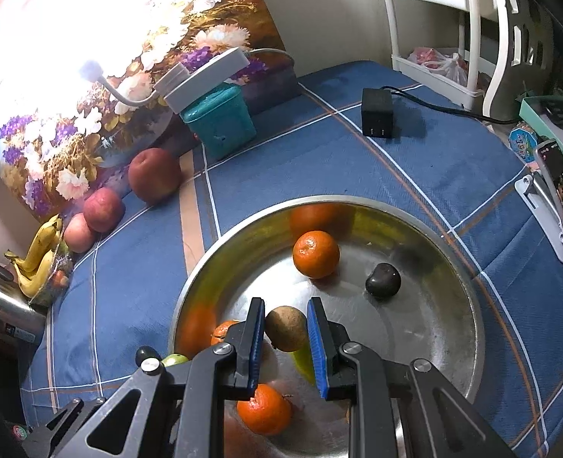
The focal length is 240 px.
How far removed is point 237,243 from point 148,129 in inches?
10.80

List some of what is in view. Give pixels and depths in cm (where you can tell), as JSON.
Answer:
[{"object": "brown kiwi", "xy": [286, 329], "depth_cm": 11.5}, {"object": "dark plum", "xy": [383, 281], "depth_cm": 15.3}, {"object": "stand", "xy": [545, 226]}]

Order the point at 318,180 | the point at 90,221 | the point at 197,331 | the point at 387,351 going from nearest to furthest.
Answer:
1. the point at 387,351
2. the point at 197,331
3. the point at 318,180
4. the point at 90,221

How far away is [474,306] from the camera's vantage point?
109 millimetres

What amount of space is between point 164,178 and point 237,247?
0.549 feet

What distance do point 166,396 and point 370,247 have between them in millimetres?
174

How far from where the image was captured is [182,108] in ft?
0.835

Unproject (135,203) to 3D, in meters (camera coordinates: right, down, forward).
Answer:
(-0.241, -0.045, 0.334)

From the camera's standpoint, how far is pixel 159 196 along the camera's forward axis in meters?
0.292

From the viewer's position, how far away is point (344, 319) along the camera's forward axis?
0.547 ft

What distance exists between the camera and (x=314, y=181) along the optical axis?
24.3cm

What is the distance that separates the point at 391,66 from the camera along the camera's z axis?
412 millimetres

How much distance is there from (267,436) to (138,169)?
33.1cm

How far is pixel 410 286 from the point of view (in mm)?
159

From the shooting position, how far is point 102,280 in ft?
0.892

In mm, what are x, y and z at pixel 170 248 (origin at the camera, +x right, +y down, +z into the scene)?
(-131, 22, 254)

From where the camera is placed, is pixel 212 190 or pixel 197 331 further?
pixel 212 190

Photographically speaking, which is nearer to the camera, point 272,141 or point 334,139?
point 334,139
